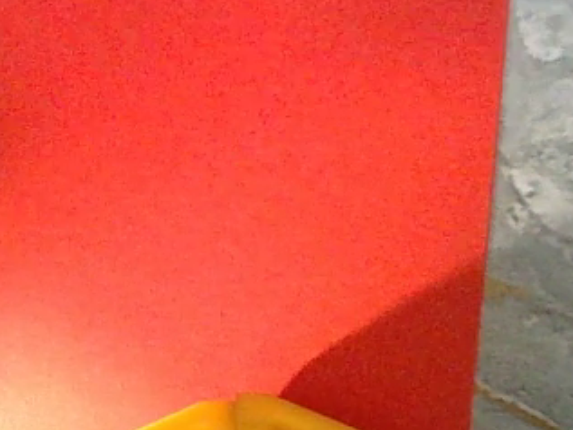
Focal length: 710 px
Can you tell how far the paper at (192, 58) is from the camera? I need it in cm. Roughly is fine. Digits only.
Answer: 9
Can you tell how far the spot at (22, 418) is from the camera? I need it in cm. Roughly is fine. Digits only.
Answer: 12
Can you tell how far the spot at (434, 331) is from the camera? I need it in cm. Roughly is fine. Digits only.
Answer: 8
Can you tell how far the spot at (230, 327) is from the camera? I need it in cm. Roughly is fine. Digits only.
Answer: 10
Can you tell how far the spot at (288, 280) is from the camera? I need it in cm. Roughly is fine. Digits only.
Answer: 9
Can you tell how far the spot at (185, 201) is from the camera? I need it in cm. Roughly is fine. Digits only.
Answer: 10
